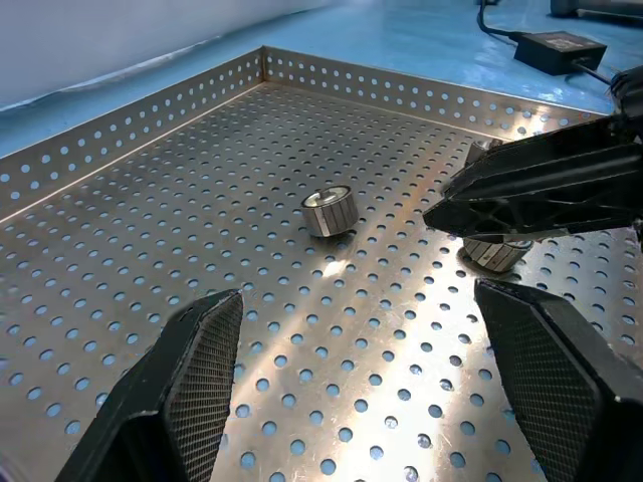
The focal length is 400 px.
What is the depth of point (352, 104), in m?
0.429
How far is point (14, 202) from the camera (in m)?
0.293
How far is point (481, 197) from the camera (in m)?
0.141
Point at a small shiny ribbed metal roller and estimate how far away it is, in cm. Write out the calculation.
Location: (332, 215)
Edges: (304, 219), (353, 204)
Size in pixels = sqrt((353 - 304)^2 + (219 - 204)^2) = 51 px
Physical size: about 3.3 cm
Depth = focal length * physical size / size in pixels = 400 * 3.3 / 51 = 25.9 cm
